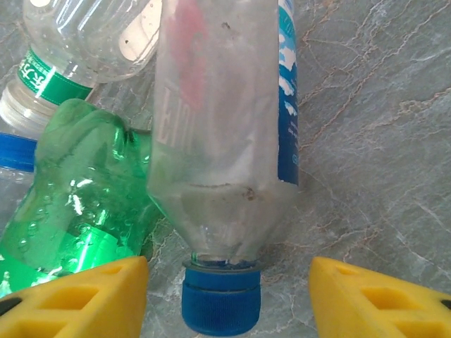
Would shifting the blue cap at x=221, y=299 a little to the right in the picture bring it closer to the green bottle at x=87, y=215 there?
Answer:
No
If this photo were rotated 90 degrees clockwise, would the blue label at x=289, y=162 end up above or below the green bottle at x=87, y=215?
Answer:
Below
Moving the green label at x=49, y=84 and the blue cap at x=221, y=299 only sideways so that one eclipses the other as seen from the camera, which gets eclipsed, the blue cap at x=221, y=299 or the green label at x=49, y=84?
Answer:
The green label
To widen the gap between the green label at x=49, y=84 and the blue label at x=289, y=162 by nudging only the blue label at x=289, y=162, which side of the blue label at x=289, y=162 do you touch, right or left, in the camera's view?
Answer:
Left
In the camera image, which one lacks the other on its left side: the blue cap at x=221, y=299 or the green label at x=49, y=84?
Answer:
The green label
